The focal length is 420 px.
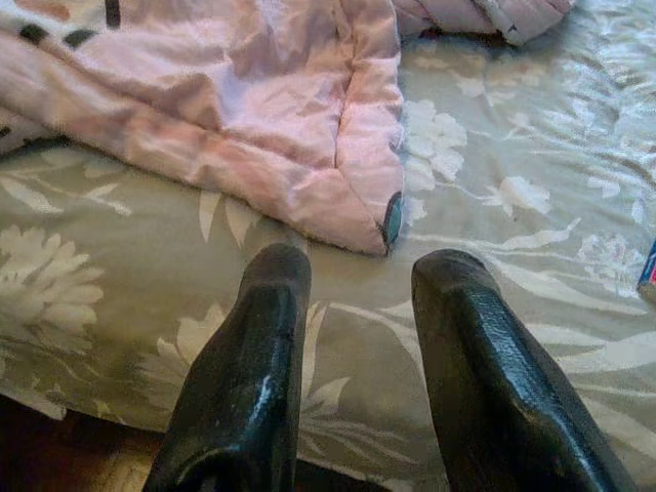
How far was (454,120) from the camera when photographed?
364 mm

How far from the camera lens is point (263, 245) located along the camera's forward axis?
0.858 feet

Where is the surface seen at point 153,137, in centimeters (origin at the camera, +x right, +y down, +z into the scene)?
(-11.6, -7.0, 26.9)

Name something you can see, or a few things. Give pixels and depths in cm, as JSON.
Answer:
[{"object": "pink quilt", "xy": [256, 113], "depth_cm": 29.4}]

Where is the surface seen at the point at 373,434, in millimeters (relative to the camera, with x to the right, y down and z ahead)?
(27, 118, 258)

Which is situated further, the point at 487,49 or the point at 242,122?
the point at 487,49

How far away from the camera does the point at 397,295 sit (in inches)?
10.17

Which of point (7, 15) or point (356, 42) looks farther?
point (356, 42)

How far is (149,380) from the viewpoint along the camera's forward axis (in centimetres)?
27.4

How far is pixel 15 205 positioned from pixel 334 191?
0.201 meters

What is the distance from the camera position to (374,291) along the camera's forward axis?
0.258 metres

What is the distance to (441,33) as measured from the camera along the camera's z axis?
443mm

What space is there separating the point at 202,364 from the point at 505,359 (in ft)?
0.152

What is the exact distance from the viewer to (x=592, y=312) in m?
0.266

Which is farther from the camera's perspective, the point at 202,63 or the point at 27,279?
the point at 202,63

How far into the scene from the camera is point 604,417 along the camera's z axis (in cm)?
23.9

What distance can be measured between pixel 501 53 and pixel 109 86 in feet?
1.285

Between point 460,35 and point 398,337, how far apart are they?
14.31 inches
